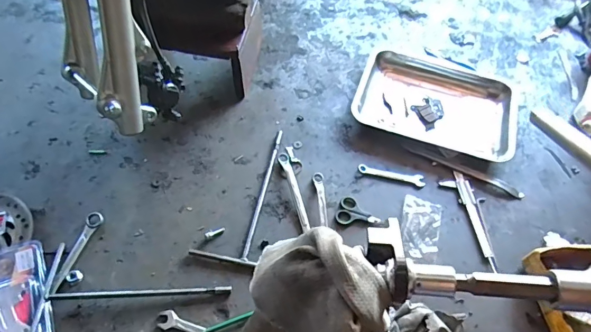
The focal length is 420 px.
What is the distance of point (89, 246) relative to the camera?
0.733m

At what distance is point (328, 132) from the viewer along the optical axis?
0.913 metres

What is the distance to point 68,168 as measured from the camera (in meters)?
0.826

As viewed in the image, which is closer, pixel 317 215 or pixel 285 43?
pixel 317 215

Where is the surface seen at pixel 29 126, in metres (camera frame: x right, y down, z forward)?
(-0.567, -0.084, 0.886)

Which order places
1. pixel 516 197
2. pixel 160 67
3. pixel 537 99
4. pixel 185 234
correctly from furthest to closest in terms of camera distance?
pixel 537 99
pixel 516 197
pixel 185 234
pixel 160 67

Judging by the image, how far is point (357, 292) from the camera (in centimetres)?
15.8

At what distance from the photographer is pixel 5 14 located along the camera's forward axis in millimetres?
1075

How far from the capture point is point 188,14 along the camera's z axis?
0.842 meters

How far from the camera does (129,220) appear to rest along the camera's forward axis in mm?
769

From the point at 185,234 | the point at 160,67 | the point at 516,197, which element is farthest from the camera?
the point at 516,197

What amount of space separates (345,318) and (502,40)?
118.5cm

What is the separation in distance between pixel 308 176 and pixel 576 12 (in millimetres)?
967

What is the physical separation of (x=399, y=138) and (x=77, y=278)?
68.1cm

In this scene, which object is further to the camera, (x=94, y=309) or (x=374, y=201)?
(x=374, y=201)

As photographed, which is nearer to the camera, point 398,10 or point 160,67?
point 160,67

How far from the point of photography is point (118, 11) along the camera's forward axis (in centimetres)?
52.9

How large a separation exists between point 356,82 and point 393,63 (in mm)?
111

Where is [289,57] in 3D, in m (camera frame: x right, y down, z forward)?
(-0.015, -0.274, 1.050)

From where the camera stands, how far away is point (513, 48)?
3.657 ft

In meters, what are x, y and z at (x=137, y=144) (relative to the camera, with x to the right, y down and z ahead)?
(-0.330, -0.045, 0.870)

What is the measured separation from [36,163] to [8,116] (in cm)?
16.0

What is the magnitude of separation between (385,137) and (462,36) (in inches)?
17.52
